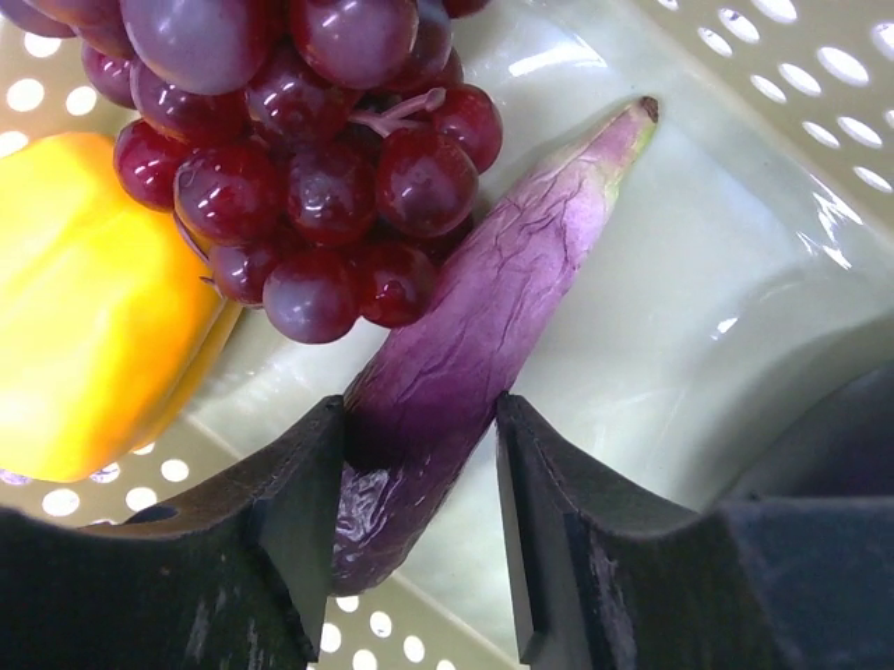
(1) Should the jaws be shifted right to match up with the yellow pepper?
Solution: No.
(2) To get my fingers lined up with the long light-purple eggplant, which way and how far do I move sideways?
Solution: Estimate: 0.1 cm to the left.
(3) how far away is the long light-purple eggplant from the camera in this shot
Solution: It's roughly 12.6 cm from the lens.
